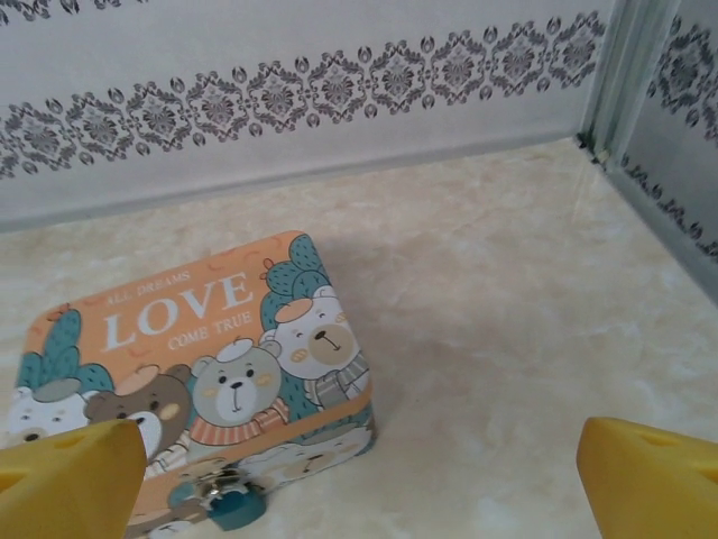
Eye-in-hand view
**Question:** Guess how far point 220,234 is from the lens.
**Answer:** It's roughly 409 mm from the lens.

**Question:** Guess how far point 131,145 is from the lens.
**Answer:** It's roughly 449 mm from the lens.

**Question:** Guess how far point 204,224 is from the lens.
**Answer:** It's roughly 423 mm from the lens.

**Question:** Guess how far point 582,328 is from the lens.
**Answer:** It's roughly 297 mm from the lens.

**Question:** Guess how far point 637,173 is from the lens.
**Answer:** It's roughly 458 mm from the lens.

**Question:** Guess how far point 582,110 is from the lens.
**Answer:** It's roughly 474 mm from the lens.

